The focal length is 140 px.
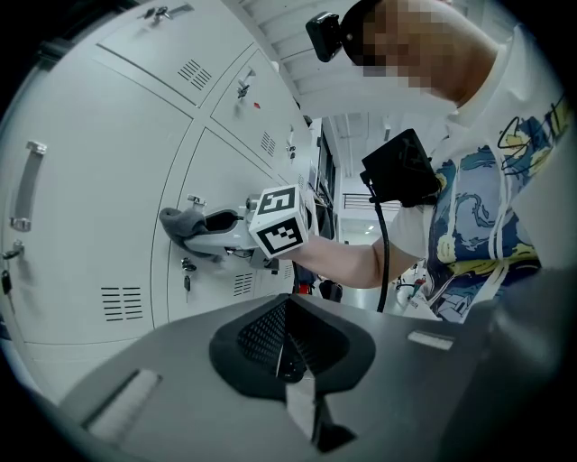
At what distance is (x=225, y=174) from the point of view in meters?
0.28

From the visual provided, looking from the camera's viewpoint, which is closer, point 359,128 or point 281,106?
point 281,106

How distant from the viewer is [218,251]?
0.20 meters

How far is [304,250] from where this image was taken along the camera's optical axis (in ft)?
0.83

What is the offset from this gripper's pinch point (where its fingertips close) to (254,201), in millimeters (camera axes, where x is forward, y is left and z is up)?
(97, 62, 97)

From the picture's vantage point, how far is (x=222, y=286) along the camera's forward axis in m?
0.30

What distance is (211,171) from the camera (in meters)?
0.25

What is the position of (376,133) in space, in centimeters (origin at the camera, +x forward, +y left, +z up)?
(323.4, -265.6, 292.7)

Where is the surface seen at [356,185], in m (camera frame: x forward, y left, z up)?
(5.115, -2.755, 1.817)

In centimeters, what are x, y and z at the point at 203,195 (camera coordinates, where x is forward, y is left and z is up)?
(24.0, 17.1, 6.8)

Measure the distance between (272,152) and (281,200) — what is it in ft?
1.08

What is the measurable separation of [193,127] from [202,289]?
1.078 feet

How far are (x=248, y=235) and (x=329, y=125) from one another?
411.6 cm

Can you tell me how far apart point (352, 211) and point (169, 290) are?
5.70 metres

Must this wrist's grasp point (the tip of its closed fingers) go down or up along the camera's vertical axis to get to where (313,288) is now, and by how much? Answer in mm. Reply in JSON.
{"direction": "down", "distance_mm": 470}

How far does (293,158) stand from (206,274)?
1.754ft

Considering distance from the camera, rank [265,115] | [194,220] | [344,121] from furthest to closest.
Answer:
1. [344,121]
2. [265,115]
3. [194,220]

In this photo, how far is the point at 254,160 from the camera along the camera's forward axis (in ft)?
1.17

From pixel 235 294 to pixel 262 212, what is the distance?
0.28m

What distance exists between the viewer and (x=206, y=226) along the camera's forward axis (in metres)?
0.22

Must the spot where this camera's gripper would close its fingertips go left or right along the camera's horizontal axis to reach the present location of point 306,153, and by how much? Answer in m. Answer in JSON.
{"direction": "right", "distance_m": 0.089}

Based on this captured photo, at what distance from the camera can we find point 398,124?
8.605 ft

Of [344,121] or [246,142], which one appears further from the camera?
[344,121]

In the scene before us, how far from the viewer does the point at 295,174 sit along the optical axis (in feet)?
1.94

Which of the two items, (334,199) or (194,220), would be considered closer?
(194,220)

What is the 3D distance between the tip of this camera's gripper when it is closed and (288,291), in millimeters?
593

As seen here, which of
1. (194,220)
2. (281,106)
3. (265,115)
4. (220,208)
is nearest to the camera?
(194,220)
